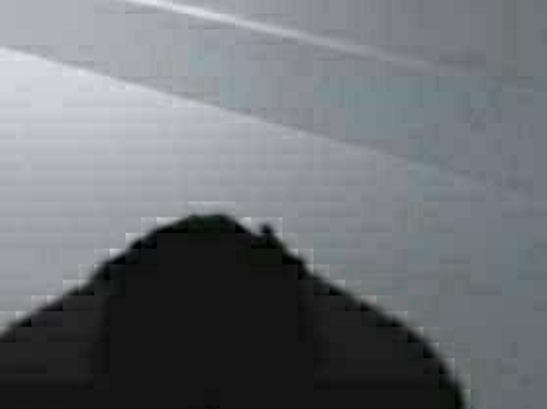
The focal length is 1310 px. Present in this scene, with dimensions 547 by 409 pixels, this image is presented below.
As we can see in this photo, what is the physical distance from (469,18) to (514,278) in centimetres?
25.7

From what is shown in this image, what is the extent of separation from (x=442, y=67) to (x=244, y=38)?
0.740 feet

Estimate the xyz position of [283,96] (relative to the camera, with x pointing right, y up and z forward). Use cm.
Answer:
(1.0, 11.1, 134.2)

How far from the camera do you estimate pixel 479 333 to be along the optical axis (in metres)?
1.010

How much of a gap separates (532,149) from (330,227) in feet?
0.668

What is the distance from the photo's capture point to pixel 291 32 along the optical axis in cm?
131.0

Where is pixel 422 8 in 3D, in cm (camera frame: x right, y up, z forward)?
(13.8, 18.2, 121.9)

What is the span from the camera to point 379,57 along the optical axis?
126.0 centimetres

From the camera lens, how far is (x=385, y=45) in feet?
4.125

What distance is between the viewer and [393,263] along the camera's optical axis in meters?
1.105

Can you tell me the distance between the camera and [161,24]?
55.20 inches

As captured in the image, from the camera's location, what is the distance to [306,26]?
129.8 centimetres

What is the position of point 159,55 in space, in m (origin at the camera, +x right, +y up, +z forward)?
(-0.124, 0.163, 1.419)

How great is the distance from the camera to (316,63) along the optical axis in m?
1.305

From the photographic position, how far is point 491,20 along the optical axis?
1.183m
